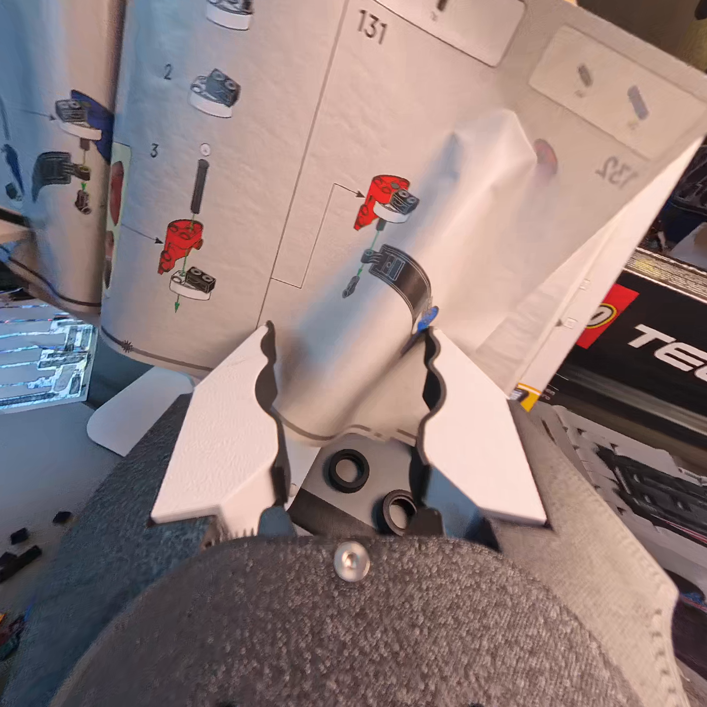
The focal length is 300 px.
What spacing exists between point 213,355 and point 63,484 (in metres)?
0.240

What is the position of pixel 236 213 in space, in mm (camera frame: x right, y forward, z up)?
(-52, 132, 62)

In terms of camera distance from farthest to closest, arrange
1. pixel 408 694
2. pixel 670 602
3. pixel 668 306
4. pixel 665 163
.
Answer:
pixel 670 602, pixel 668 306, pixel 665 163, pixel 408 694

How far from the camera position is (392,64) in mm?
109

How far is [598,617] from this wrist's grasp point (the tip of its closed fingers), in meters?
0.126

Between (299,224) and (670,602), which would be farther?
(670,602)

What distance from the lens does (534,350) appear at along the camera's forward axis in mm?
141

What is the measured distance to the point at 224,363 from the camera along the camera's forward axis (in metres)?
0.104

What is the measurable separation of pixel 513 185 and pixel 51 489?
0.398 metres

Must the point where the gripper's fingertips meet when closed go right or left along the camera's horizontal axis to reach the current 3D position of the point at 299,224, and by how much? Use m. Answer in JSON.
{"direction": "left", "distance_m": 0.024}

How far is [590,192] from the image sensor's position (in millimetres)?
114

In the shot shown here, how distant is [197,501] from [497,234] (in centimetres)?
13.7

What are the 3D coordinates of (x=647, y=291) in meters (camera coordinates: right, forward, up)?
(0.154, 0.156, 0.032)

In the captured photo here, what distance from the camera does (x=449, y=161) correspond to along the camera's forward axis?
11.8cm

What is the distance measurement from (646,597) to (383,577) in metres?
0.045

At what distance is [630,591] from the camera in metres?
0.050

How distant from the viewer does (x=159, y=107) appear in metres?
0.125

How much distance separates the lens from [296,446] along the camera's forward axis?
12.76 inches

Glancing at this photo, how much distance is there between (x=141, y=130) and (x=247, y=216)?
60 millimetres

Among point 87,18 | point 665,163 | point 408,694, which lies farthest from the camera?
point 87,18

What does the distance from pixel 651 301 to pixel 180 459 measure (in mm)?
222

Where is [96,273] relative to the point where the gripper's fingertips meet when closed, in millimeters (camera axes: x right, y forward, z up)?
(-146, 15, 31)

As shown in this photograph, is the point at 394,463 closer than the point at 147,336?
No

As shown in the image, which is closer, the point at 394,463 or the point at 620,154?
the point at 620,154

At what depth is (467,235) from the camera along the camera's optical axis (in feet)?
0.403

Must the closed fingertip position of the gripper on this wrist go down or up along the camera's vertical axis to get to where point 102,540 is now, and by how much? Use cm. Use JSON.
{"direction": "down", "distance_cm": 4.9}

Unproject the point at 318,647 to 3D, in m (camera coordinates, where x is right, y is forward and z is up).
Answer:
(-0.005, 0.041, -0.040)
